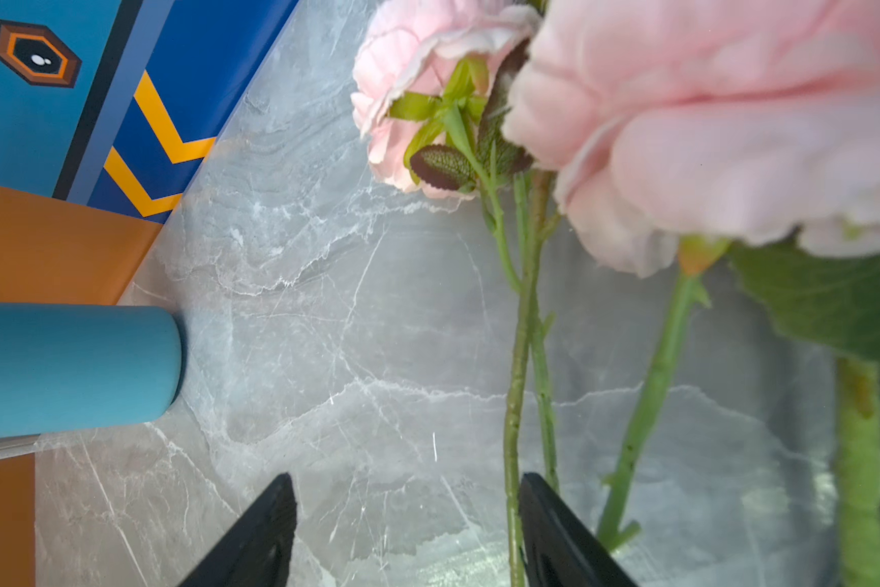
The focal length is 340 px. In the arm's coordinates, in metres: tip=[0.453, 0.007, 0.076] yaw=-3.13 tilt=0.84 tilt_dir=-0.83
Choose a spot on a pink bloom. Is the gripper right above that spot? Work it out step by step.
Pink bloom: at (715, 117)
Where the gripper would land: (489, 438)
Error right in the image ≈ 0.069 m
Error up in the image ≈ 0.068 m
Image right, in the arm's axes = (cos(yaw), sin(yaw)) = (cos(-3.13), sin(-3.13)) = (-1.000, -0.012)
Image up, in the arm's axes = (-sin(yaw), cos(yaw)) = (0.012, -1.000)
Move = error right · image right + error up · image up = 0.069 · (-1.000, -0.012) + 0.068 · (0.012, -1.000) = (-0.068, -0.069) m
New position = tip + move = (0.453, 0.007) + (-0.068, -0.069) = (0.385, -0.062) m
Length of the move = √((-0.068)² + (-0.069)²) = 0.097 m
Lined up (within 0.02 m)? 0.097 ≥ 0.02, so no
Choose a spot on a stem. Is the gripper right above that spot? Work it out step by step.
Stem: at (606, 526)
Where the gripper would land: (489, 438)
Error right in the image ≈ 0.042 m
Error up in the image ≈ -0.019 m
Image right, in the arm's axes = (cos(yaw), sin(yaw)) = (cos(-3.13), sin(-3.13)) = (-1.000, -0.012)
Image up, in the arm's axes = (-sin(yaw), cos(yaw)) = (0.012, -1.000)
Move = error right · image right + error up · image up = 0.042 · (-1.000, -0.012) + (-0.019) · (0.012, -1.000) = (-0.042, 0.018) m
New position = tip + move = (0.453, 0.007) + (-0.042, 0.018) = (0.411, 0.025) m
Length of the move = √((-0.042)² + 0.018²) = 0.046 m
Lined up (within 0.02 m)? 0.046 ≥ 0.02, so no
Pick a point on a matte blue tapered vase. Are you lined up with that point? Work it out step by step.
Matte blue tapered vase: at (33, 370)
Where the gripper would land: (489, 438)
Error right in the image ≈ -0.283 m
Error up in the image ≈ 0.020 m
Image right, in the arm's axes = (cos(yaw), sin(yaw)) = (cos(-3.13), sin(-3.13)) = (-1.000, -0.012)
Image up, in the arm's axes = (-sin(yaw), cos(yaw)) = (0.012, -1.000)
Move = error right · image right + error up · image up = -0.283 · (-1.000, -0.012) + 0.020 · (0.012, -1.000) = (0.283, -0.017) m
New position = tip + move = (0.453, 0.007) + (0.283, -0.017) = (0.736, -0.010) m
Length of the move = √(0.283² + (-0.017)²) = 0.284 m
Lined up (within 0.02 m)? 0.284 ≥ 0.02, so no
